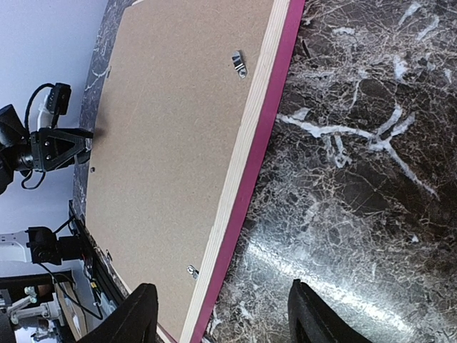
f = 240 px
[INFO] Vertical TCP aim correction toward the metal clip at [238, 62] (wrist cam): Up
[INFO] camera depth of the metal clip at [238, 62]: 17.6 cm
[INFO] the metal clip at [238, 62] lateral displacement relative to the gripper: Right 1.2 cm
